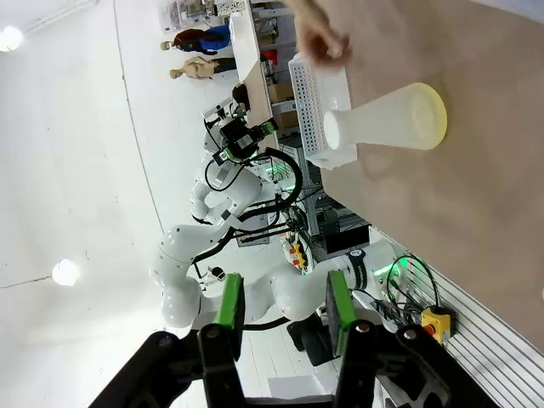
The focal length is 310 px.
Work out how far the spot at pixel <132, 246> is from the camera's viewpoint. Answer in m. about 4.191 m
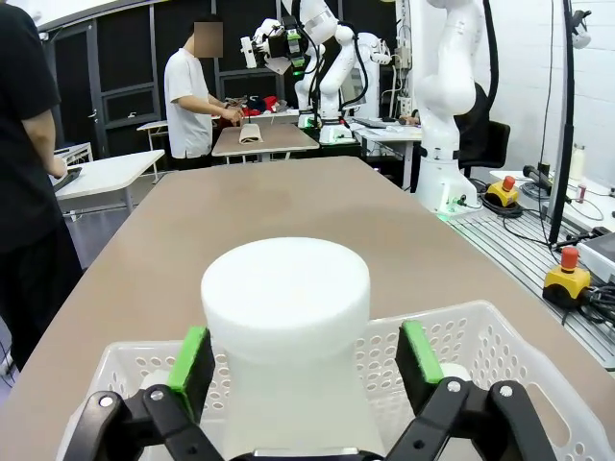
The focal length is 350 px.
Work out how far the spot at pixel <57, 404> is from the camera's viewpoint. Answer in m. about 0.229 m
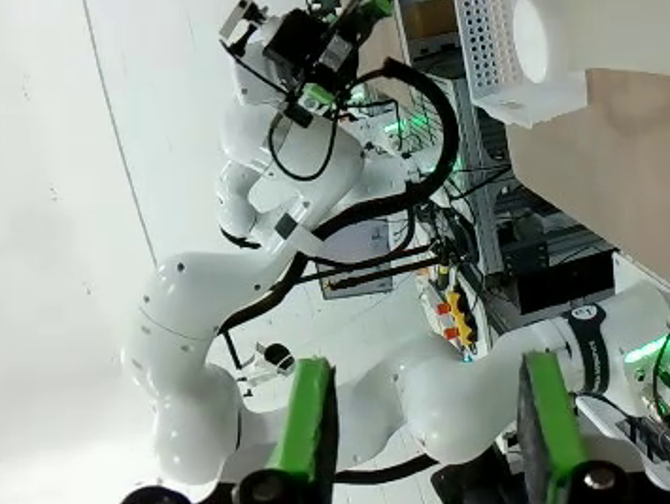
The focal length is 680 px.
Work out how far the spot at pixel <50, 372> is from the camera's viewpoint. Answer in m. about 4.549 m
